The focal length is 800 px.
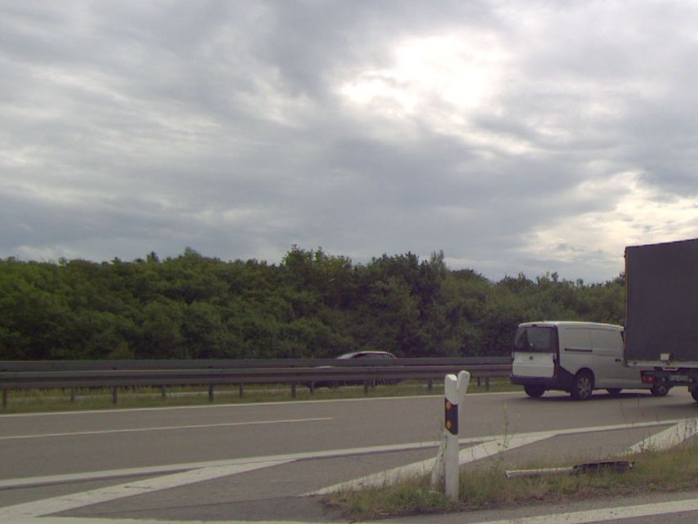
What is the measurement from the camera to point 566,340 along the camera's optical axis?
15.8 metres

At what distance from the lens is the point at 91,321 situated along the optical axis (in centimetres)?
3514

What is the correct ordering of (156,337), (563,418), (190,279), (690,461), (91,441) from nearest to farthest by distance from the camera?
(690,461) < (91,441) < (563,418) < (156,337) < (190,279)

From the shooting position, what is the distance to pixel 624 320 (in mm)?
14651

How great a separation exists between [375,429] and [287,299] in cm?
3039

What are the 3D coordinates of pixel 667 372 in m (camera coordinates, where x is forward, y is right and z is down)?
(14.54, 6.07, 1.99)

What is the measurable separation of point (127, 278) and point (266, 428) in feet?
98.2

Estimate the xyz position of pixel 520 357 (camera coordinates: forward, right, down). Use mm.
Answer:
(17333, 3776, 2006)

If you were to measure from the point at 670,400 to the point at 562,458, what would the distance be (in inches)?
359

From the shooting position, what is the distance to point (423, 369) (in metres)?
21.1

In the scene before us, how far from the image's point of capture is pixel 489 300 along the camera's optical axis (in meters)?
47.2

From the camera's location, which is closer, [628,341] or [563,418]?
[563,418]

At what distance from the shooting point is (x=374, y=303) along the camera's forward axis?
4548 cm

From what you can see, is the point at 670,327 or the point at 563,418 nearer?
the point at 563,418

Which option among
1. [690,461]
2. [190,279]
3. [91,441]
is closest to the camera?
[690,461]

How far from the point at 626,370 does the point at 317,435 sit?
23.1ft

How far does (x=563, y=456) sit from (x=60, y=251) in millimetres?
35536

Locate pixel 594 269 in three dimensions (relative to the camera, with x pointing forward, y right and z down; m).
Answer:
(15.52, 4.88, 0.11)

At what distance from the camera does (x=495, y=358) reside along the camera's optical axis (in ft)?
55.9

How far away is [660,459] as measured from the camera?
776 cm

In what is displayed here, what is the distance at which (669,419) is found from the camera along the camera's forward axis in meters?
12.3

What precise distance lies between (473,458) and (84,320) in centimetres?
2897
